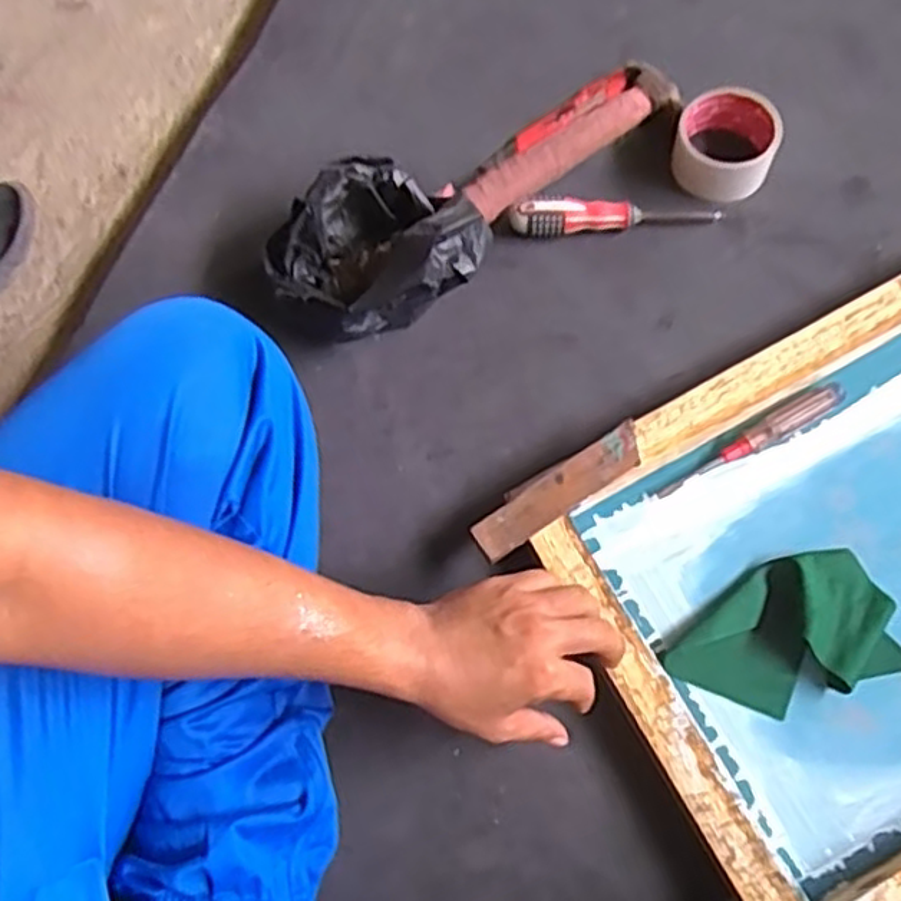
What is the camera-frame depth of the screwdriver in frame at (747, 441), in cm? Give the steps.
Edges: (655, 495), (840, 388)
Physical size across the line of sight ≈ 17.1 cm
Size in pixels = √((840 - 655)² + (495 - 388)²) = 214 px
Focal length ≈ 840 px
Distance = focal length · physical size / size in pixels = 840 · 17.1 / 214 = 67.1 cm
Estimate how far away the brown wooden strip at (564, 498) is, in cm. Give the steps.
Edges: (478, 545), (635, 437)
Physical size across the line of sight ≈ 14.4 cm
Size in pixels = √((635 - 478)² + (545 - 437)²) = 191 px
Distance = focal length · physical size / size in pixels = 840 · 14.4 / 191 = 63.3 cm
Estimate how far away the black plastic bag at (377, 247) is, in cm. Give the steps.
Edges: (296, 325), (461, 201)
Physical size across the line of sight ≈ 17.0 cm
Size in pixels = √((461 - 296)² + (325 - 201)²) = 206 px
Distance = focal length · physical size / size in pixels = 840 · 17.0 / 206 = 69.3 cm
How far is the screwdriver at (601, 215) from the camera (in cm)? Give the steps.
Edges: (506, 218), (722, 218)
Physical size across the line of sight ≈ 19.1 cm
Size in pixels = 722 - 506 = 216 px
Distance = focal length · physical size / size in pixels = 840 · 19.1 / 216 = 74.3 cm
